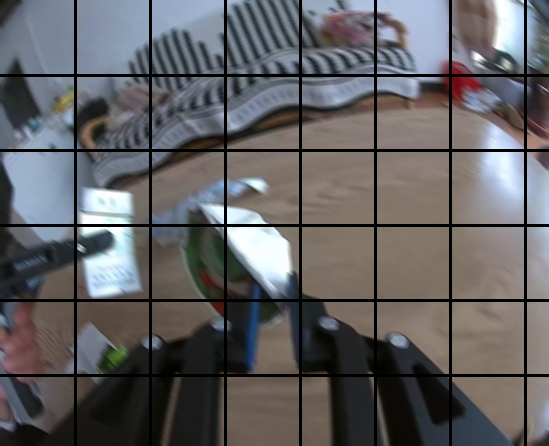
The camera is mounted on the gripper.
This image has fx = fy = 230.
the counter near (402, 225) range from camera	20.3 cm
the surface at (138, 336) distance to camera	19.4 cm
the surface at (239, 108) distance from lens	78.1 cm
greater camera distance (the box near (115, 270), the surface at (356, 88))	the surface at (356, 88)
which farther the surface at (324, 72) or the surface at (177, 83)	the surface at (177, 83)
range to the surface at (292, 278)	11.1 cm
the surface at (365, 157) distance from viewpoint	28.8 cm
